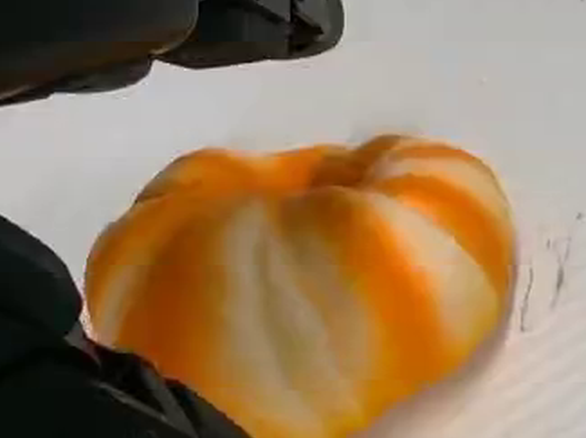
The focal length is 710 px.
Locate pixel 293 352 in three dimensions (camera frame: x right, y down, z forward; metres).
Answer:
(0.000, 0.029, 0.154)

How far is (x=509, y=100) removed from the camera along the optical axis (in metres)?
0.247

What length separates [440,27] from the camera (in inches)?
11.40

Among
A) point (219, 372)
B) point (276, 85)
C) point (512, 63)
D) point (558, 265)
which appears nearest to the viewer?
point (219, 372)

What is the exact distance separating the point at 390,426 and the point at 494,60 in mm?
148

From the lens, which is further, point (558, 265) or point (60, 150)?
point (60, 150)

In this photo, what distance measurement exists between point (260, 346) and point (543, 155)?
0.118 meters

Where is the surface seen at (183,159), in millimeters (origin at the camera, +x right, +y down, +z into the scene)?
(-32, -17, 206)

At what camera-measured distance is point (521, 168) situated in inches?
8.79

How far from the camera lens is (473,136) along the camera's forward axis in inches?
9.43

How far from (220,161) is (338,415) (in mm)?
80

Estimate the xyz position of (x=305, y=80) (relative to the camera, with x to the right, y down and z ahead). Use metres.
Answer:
(0.005, -0.057, 0.292)

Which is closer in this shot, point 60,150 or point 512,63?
point 512,63

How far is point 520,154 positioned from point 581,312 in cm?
6.2

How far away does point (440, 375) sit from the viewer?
0.169 m

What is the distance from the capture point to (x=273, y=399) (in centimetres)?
15.2

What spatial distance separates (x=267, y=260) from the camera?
0.518 ft

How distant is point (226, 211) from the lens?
0.168 meters

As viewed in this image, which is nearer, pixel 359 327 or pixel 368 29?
pixel 359 327

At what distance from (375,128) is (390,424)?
0.379ft

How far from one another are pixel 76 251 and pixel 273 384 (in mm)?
133

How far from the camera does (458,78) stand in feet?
0.865

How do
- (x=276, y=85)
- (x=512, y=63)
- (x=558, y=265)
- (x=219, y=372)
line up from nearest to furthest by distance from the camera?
(x=219, y=372), (x=558, y=265), (x=512, y=63), (x=276, y=85)
